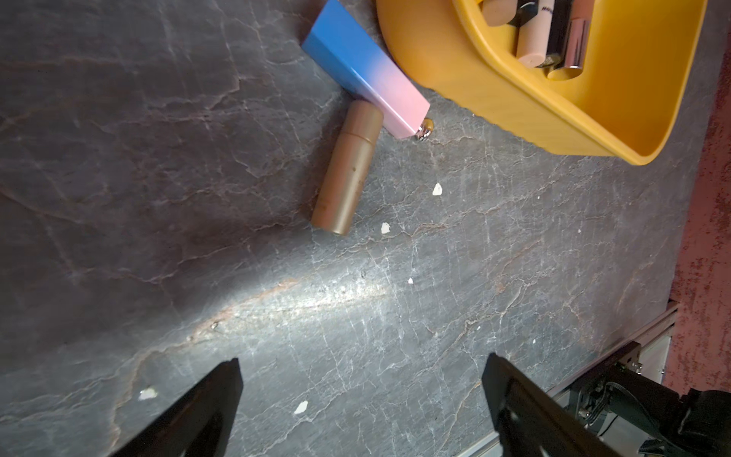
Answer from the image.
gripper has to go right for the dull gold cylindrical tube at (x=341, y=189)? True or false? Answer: False.
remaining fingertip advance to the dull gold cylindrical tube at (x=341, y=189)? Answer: 6.2 centimeters.
